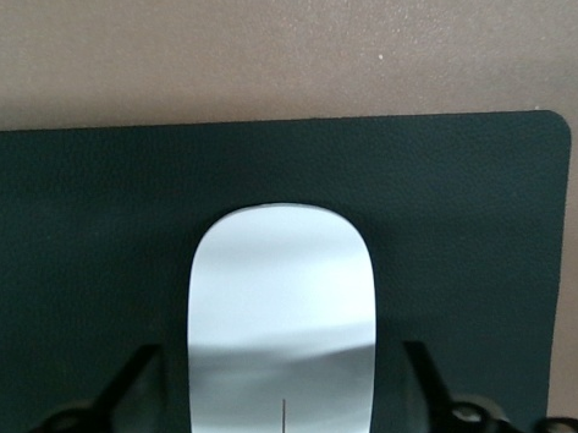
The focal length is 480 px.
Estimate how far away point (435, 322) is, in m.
0.172
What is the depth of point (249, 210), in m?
0.148
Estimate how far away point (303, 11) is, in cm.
14.5
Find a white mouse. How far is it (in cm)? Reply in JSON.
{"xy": [284, 321], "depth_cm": 15.0}
